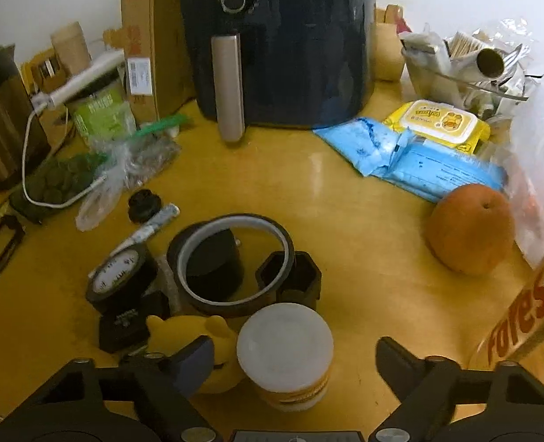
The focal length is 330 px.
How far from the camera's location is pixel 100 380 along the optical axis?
0.241 feet

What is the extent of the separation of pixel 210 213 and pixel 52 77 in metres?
0.31

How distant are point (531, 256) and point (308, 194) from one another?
9.50 inches

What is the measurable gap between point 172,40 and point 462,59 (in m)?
0.39

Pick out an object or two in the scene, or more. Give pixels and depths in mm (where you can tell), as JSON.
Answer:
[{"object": "yellow bear-shaped case", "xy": [225, 341], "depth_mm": 192}, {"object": "flat black box", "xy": [125, 326], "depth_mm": 236}, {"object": "black air fryer", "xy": [279, 39], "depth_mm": 352}, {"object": "large thin tape ring", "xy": [230, 264]}, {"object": "white-lidded jar", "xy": [284, 360], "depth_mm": 168}, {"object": "black tape roll", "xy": [122, 275]}]

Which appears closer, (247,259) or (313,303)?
(313,303)

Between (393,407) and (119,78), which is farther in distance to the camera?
(119,78)

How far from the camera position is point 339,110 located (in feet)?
1.38

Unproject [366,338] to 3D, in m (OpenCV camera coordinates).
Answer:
(0.071, 0.088, 0.232)

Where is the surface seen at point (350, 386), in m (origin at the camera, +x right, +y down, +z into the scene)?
(0.054, 0.115, 0.207)

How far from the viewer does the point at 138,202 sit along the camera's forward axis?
34.6cm

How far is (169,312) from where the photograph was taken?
245 millimetres

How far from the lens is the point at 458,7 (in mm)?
466

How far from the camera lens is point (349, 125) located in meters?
0.41

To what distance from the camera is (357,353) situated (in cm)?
22.4

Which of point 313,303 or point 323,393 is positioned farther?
point 313,303

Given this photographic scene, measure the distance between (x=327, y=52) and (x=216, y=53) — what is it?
0.431ft

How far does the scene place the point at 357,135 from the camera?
0.39 meters
